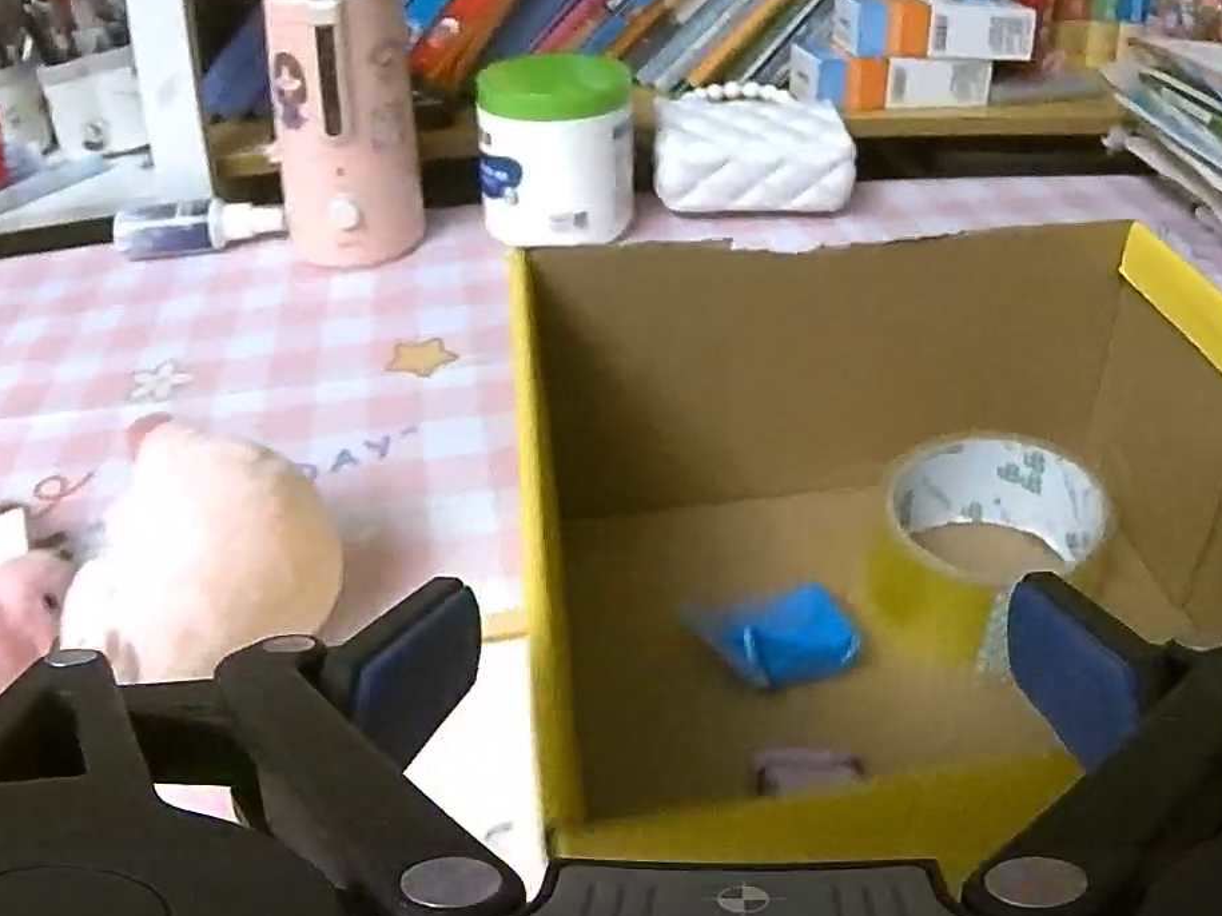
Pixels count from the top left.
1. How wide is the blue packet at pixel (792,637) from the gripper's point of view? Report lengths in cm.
3.0 cm
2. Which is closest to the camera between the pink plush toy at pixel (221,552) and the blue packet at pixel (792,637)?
the pink plush toy
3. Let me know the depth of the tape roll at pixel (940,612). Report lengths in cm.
32.0 cm
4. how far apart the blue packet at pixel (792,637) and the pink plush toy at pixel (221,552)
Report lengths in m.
0.182 m
